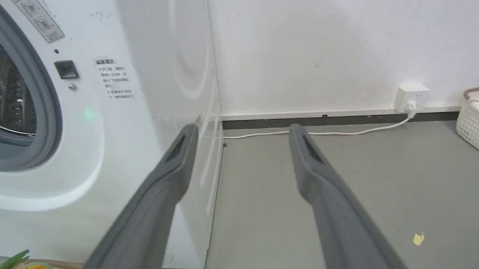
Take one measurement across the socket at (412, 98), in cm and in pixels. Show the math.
Actual size ≈ 11.1 cm
Endpoints: (395, 98), (428, 98)
Size in pixels = 428 − 395 = 33 px
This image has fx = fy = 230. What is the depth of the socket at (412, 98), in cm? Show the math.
Depth = focal length × actual size / size in pixels = 230 × 11.1 / 33 = 77.4 cm
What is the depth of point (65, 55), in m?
0.258
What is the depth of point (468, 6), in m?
0.664
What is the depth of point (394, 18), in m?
0.695
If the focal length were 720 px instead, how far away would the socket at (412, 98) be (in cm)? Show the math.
Depth = focal length × actual size / size in pixels = 720 × 11.1 / 33 = 242.2 cm
